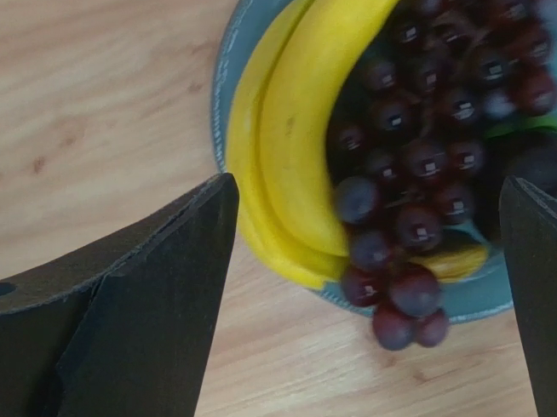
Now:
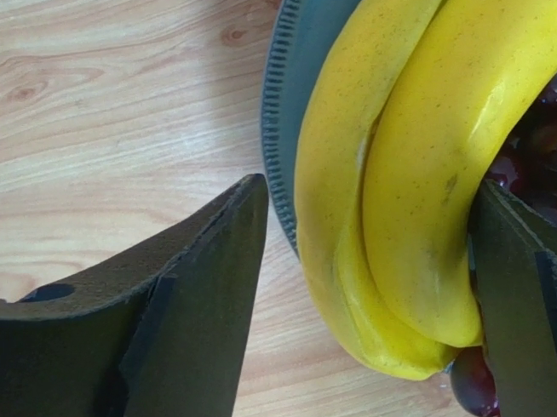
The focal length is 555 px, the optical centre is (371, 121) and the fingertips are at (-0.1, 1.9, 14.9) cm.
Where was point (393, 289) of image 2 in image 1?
[281, 209]
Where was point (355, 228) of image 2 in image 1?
[254, 170]
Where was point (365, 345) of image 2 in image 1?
[266, 251]
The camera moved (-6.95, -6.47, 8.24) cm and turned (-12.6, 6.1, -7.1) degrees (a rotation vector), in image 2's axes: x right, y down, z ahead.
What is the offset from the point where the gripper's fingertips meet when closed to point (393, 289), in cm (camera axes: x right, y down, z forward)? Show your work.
Match in image 1: (281, 209)
Lens distortion: small
Without the rotation = (281, 209) rotated by (12.6, -6.1, 7.1) degrees = (217, 71)
Parallax in y = 71 − 289 = -218 px
Pixels from centre = 71 − 121 = -50 px
Depth = (focal length × move down − pixels from centre × move ahead) ÷ parallax = (555 × (-6.47) − (-50) × 8.24) ÷ (-218) = (-3590.85 − (-412)) ÷ (-218) = -3178.85 ÷ (-218) = 14.6 cm
Right of the camera = (x − centre x) × depth ÷ focal length = (393 − 371) × 14.6 ÷ 555 = 0.6 cm
Down from the camera = (y − centre y) × depth ÷ focal length = (289 − 121) × 14.6 ÷ 555 = 4.4 cm
Offset = (right, down, depth) − fingertips = (0.6, 4.4, 14.6) − (-0.1, 1.9, 14.9) = (0.7, 2.5, -0.3) cm
Would closing now pinch that exact spot? maybe
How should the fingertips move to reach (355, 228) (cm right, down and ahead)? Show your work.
Match in image 1: (254, 170)
Lens distortion: small
Without the rotation = (254, 170) rotated by (12.6, -6.1, 7.1) degrees = (192, 28)
Parallax in y = 28 − 228 = -200 px
Pixels from centre = 28 − 121 = -93 px
Depth = (focal length × move down − pixels from centre × move ahead) ÷ parallax = (555 × (-6.47) − (-93) × 8.24) ÷ (-200) = (-3590.85 − (-766.32)) ÷ (-200) = -2824.53 ÷ (-200) = 14.1 cm
Right of the camera = (x − centre x) × depth ÷ focal length = (355 − 371) × 14.1 ÷ 555 = -0.4 cm
Down from the camera = (y − centre y) × depth ÷ focal length = (228 − 121) × 14.1 ÷ 555 = 2.7 cm
Offset = (right, down, depth) − fingertips = (-0.4, 2.7, 14.1) − (-0.1, 1.9, 14.9) = (-0.3, 0.8, -0.8) cm
Would closing now pinch that exact spot? yes
